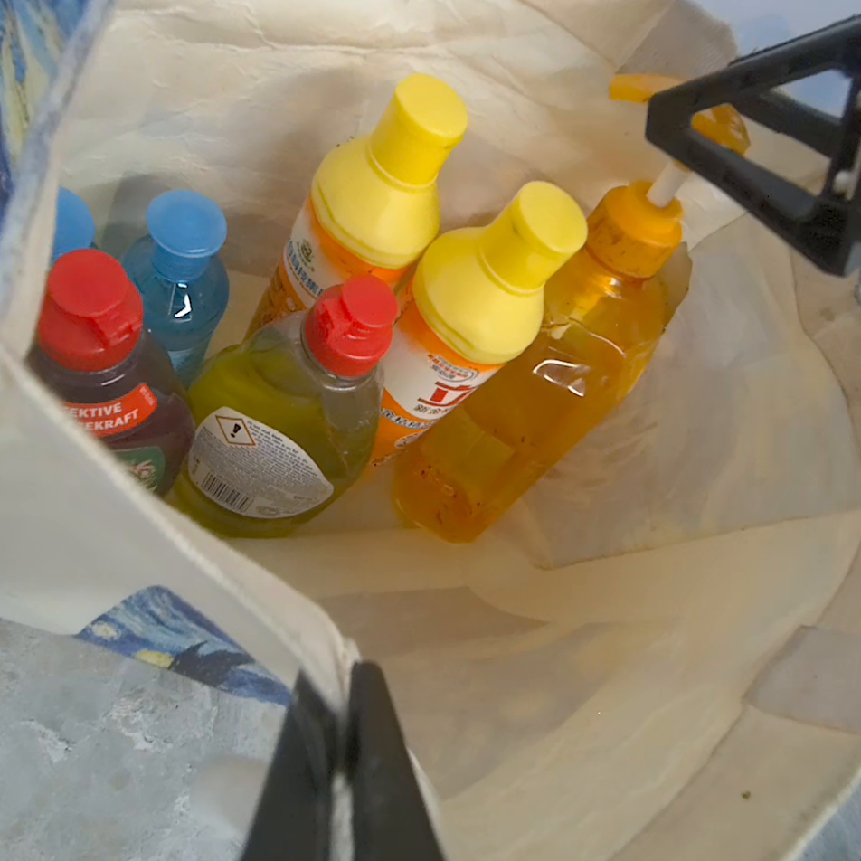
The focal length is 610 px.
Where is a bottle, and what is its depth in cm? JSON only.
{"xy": [369, 214], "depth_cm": 23.0}
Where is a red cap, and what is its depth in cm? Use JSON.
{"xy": [351, 316], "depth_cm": 20.5}
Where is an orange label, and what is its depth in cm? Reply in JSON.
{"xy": [430, 376], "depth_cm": 25.2}
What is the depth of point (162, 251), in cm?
23.9
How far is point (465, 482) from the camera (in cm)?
32.3
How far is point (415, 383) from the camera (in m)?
0.257
